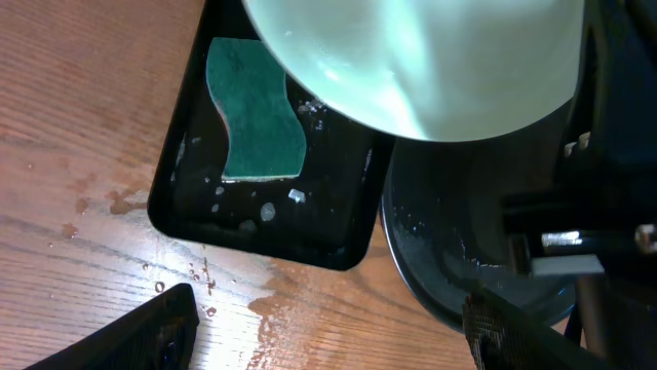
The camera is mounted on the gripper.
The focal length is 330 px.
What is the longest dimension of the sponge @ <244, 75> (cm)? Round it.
About 12cm
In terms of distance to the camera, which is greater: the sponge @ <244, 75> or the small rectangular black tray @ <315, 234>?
The small rectangular black tray
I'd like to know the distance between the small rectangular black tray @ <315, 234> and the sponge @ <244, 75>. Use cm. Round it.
About 16cm
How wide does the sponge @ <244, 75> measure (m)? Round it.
About 0.06m
